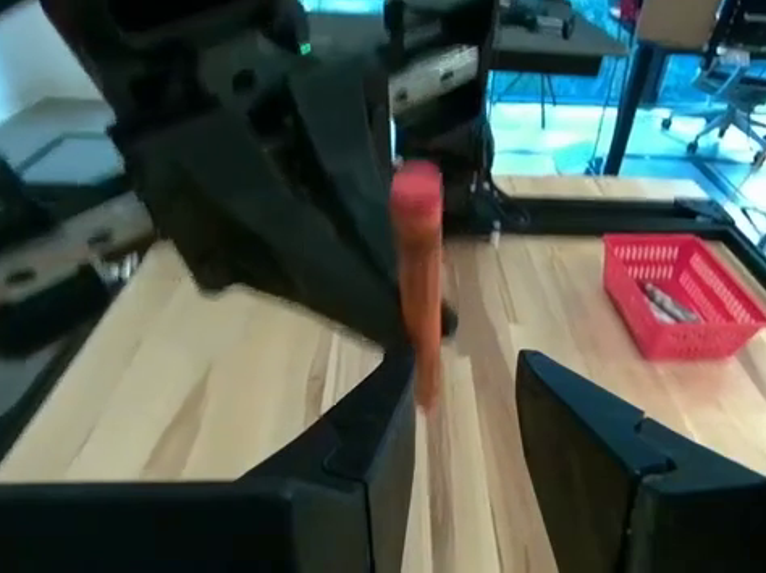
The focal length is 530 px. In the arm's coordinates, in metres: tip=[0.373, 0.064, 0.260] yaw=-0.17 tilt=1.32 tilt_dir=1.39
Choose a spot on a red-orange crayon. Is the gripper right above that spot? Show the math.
Red-orange crayon: pixel (416, 200)
Going straight down, the gripper lands: below the image
Gap right in the image ≈ -0.013 m
Gap up in the image ≈ 0.002 m
Image right, in the arm's axes = (cos(yaw), sin(yaw)) = (cos(-0.17), sin(-0.17)) = (0.986, -0.169)
Image up, in the arm's axes = (-sin(yaw), cos(yaw)) = (0.169, 0.986)
Move = gap right × image right + gap up × image up = -0.013 × (0.986, -0.169) + 0.002 × (0.169, 0.986) = (-0.012, 0.004) m
New position = tip + move = (0.373, 0.064) + (-0.012, 0.004) = (0.361, 0.068) m
Length of the move = √((-0.012)² + 0.004²) = 0.013 m
Lined up (within 0.02 m)? 0.013 < 0.02, so yes
